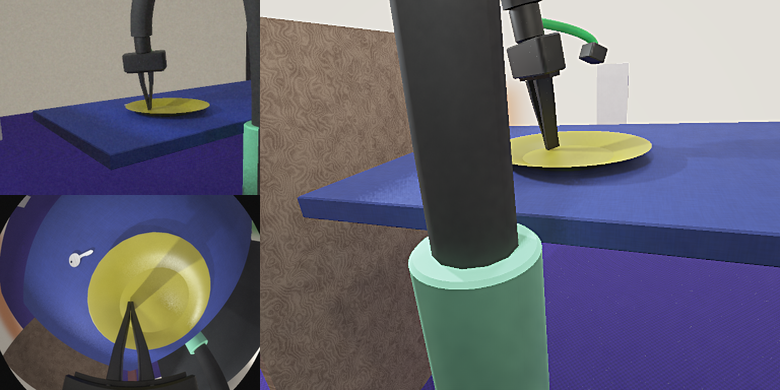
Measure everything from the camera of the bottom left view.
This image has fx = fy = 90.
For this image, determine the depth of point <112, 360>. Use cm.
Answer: 6.2 cm
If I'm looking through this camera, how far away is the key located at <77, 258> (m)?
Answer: 0.116 m
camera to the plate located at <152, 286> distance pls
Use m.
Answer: 0.138 m
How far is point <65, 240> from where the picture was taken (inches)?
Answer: 4.1 in
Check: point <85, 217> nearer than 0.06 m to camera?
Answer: No
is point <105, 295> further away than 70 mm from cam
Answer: Yes
